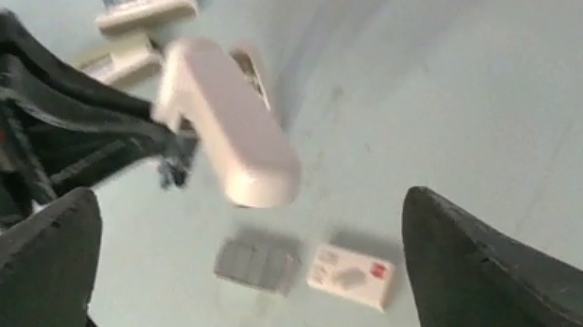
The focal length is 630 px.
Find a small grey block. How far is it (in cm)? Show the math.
Position in the image: (258, 263)
Endpoints: (218, 251), (291, 273)
Size in pixels = sqrt((291 - 218)**2 + (273 - 251)**2) = 76 px
Actual size ~ 6.1 cm
Depth = focal length * actual size / size in pixels = 630 * 6.1 / 76 = 50.6 cm
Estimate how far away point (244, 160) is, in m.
0.238
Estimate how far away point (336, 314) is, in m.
0.434
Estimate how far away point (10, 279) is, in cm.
9.4
